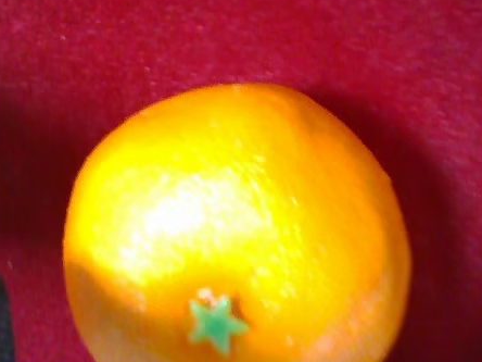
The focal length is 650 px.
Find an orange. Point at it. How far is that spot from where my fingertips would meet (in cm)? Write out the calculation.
Where the fingertips would meet: at (263, 316), depth ≈ 12.0 cm
Orange: at (238, 258), depth ≈ 12.1 cm
Ahead = object depth - fingertip depth = 12.1 - 12.0 = 0.1 cm
Right of the fingertips ≈ -0.5 cm
Down from the fingertips ≈ -1.0 cm
Distance = √(ahead² + right² + down²) = √(0.1² + (-0.5)² + (-1.0)²) = 1.1 cm
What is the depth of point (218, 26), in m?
0.170
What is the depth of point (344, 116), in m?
0.171
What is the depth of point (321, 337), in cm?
12.4
